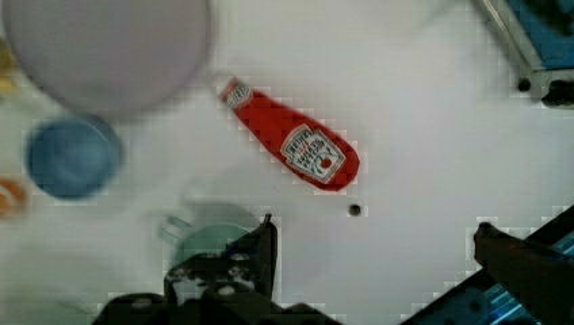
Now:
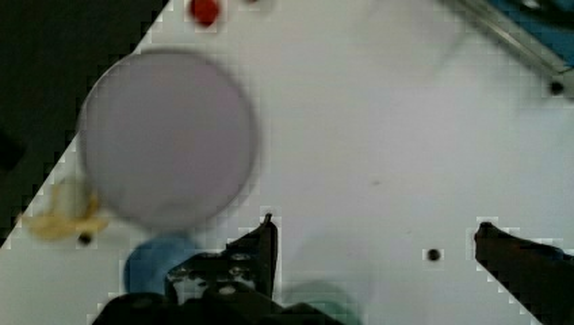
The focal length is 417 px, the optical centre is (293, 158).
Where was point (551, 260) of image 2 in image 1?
on the gripper
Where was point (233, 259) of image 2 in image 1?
on the gripper
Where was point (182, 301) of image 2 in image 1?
on the gripper
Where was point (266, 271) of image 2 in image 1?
on the gripper
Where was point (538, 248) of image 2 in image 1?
on the gripper
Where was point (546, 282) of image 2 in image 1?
on the gripper
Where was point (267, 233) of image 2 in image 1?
on the gripper
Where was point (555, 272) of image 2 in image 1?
on the gripper
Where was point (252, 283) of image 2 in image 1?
on the gripper
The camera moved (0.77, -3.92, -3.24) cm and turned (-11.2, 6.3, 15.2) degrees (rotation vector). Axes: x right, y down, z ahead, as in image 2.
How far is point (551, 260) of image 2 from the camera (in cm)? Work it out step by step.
Match in image 1: it moves with the camera, so can't triangulate
Depth ~ 12.4 cm
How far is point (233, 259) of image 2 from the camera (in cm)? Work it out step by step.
Match in image 1: it moves with the camera, so can't triangulate
Depth ~ 12.3 cm
